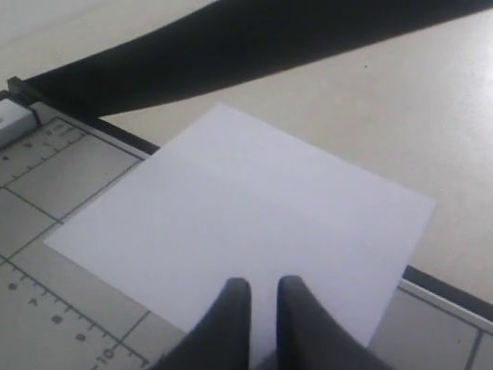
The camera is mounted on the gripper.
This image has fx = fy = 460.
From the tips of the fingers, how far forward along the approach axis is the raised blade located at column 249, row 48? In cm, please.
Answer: 3.9 centimeters.
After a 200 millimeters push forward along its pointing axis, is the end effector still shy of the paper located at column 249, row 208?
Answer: No.
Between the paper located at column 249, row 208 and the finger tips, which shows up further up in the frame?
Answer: The paper located at column 249, row 208.
